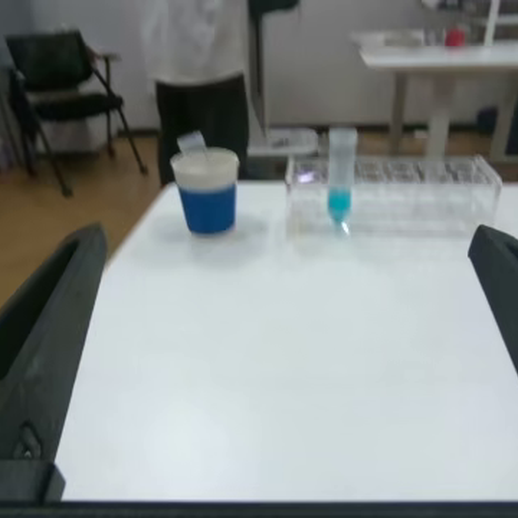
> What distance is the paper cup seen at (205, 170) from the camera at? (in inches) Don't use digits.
Twenty-two inches.
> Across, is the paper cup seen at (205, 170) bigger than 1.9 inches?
Yes.
